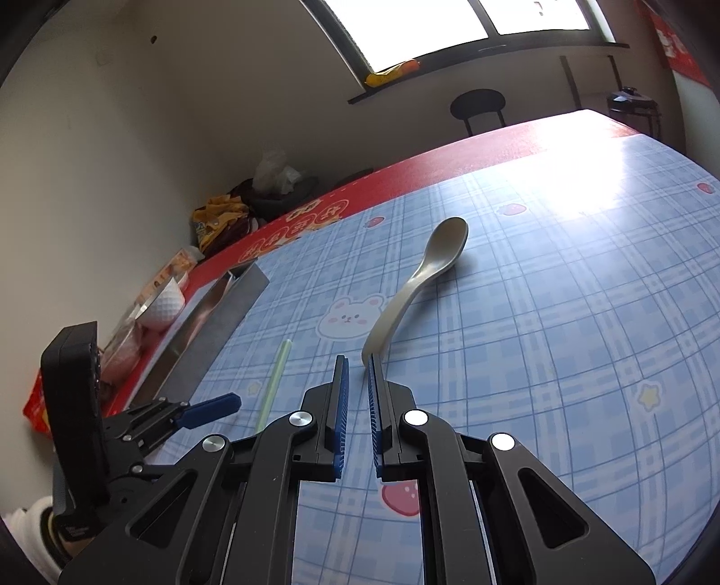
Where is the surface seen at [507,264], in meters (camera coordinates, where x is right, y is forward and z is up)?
(0.115, 0.186, 0.026)

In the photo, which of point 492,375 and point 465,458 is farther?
point 492,375

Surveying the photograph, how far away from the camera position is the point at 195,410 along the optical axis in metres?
0.178

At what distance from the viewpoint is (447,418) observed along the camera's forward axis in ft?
0.431

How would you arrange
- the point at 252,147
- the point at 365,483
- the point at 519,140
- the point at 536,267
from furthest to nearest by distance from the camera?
the point at 252,147, the point at 519,140, the point at 536,267, the point at 365,483

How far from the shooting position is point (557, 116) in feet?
1.165

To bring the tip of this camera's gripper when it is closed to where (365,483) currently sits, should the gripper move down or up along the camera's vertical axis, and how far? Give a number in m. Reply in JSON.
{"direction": "down", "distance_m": 0.062}

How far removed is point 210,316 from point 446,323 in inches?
10.54

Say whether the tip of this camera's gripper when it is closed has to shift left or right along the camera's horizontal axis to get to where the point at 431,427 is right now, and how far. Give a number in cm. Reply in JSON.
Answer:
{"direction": "right", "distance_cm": 2.1}

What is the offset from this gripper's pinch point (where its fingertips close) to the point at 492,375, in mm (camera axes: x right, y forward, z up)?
(74, 7, -6)

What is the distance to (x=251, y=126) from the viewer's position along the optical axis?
3.743 feet

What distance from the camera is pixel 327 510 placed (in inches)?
4.75

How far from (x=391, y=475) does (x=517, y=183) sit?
31.6 cm

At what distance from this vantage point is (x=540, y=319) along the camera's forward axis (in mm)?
141

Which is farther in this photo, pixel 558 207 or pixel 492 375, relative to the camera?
pixel 558 207

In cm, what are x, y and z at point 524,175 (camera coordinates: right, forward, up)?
(20.1, 26.3, 14.7)

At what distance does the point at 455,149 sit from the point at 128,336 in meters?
0.787

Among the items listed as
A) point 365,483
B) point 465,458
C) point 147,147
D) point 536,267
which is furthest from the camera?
point 147,147

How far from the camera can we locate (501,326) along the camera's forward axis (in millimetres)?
154

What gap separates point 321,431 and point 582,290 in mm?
172

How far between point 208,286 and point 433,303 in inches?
21.81

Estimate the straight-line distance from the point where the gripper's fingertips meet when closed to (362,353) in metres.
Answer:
0.057

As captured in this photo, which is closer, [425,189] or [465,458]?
[465,458]

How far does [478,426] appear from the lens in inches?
4.70

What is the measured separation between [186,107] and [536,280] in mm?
1758

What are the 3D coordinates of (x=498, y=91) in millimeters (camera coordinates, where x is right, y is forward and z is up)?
(619, 825, 897)

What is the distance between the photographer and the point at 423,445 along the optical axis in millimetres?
67
